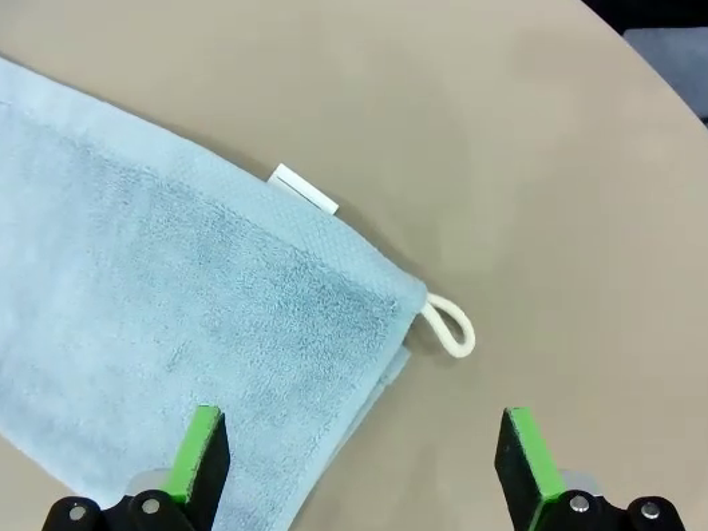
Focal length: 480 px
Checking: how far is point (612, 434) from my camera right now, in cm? Point (612, 434) sits about 20.9 cm away.
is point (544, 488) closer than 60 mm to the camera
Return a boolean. False
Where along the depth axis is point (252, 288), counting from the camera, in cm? Around 20.3 cm.
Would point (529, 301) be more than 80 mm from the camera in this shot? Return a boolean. True
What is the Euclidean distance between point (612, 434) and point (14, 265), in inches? I'd say 12.3 in.
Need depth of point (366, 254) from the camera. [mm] That's 200 mm.
